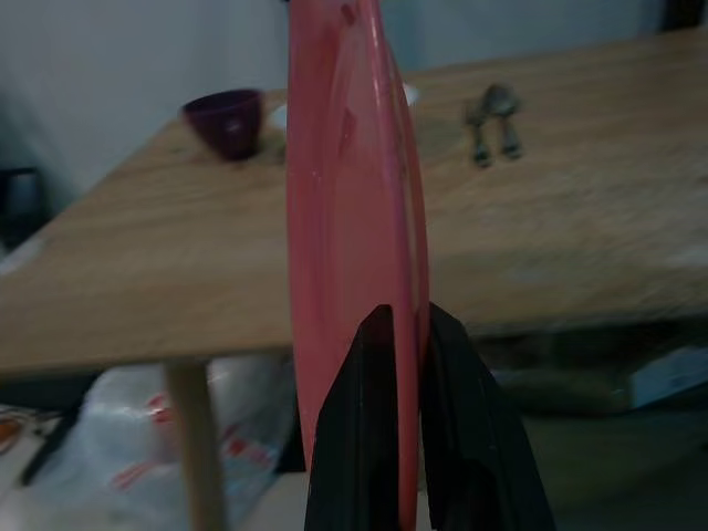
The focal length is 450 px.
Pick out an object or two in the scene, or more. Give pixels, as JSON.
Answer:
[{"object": "plate", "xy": [351, 210]}]

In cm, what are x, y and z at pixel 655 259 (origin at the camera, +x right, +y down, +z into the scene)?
(17.9, 0.0, 26.6)

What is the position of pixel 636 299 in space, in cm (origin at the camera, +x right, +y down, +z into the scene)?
(15.3, 2.2, 24.3)

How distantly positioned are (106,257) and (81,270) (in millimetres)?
22

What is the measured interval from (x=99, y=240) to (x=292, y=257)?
0.876ft

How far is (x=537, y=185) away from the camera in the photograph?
1.202 ft

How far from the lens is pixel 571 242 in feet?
0.955

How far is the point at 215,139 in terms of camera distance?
0.490m

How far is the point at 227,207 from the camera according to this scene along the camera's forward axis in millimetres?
415

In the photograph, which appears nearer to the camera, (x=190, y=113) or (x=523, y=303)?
(x=523, y=303)

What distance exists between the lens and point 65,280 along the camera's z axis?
339mm

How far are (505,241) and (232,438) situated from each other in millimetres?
718

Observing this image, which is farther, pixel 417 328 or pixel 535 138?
pixel 535 138

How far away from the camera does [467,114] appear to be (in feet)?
1.741

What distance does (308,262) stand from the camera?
19.8 cm

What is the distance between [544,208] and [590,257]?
67 millimetres

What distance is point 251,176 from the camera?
46.9 centimetres

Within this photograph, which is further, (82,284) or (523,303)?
(82,284)
